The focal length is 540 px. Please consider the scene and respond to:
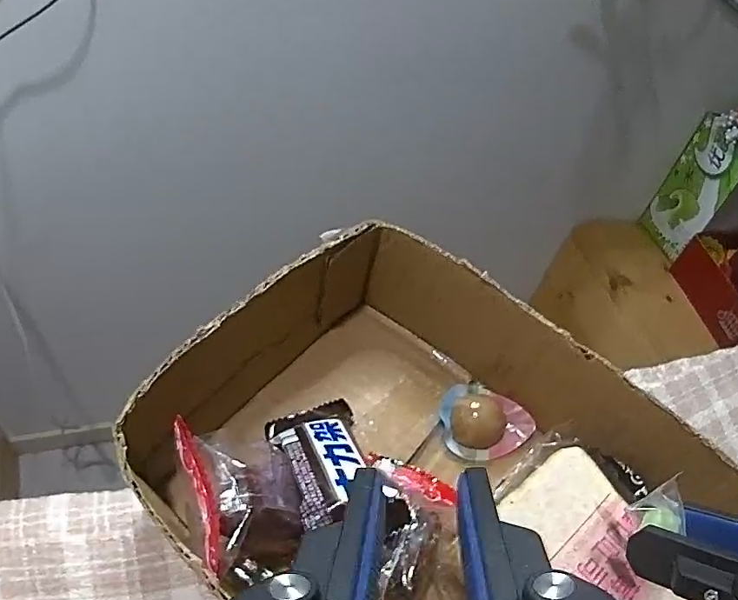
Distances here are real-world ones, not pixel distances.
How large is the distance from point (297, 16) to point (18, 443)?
0.856 metres

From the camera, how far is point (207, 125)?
1.670 feet

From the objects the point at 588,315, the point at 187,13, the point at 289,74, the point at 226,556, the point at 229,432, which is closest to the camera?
the point at 226,556

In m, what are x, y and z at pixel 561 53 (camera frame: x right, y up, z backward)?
(0.213, 0.290, -0.544)

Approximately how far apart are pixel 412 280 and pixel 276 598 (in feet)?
0.685

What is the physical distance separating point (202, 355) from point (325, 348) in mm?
86

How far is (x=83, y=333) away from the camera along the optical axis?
0.676 meters

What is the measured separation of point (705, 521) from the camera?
0.488ft

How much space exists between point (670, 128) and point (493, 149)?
0.302 meters

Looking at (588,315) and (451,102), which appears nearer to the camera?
(451,102)

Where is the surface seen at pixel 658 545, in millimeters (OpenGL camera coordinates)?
(91, -77, -138)

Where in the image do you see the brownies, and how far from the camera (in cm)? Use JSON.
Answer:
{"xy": [257, 509], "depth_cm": 16.7}

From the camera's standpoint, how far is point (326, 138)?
0.564 metres

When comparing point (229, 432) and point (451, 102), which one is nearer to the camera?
point (229, 432)

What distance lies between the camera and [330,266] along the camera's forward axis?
0.251 m

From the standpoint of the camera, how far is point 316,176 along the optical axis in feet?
1.976

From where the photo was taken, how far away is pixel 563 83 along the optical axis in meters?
0.579

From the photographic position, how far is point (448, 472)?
9.61 inches
